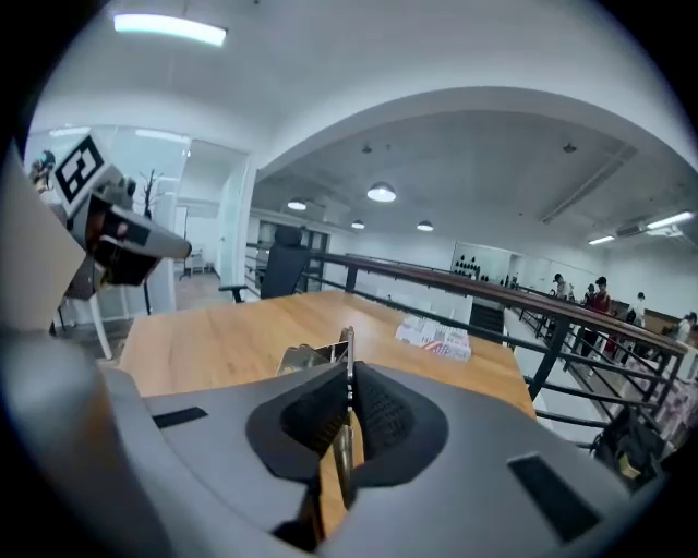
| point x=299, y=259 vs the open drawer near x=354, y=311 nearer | Not in frame. |
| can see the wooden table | Yes. |
